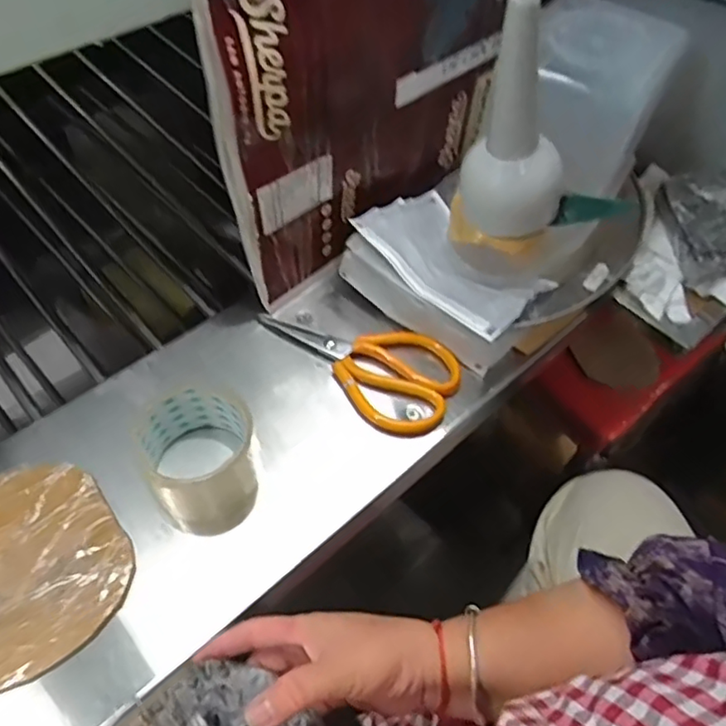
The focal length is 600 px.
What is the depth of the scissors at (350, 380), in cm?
56.1
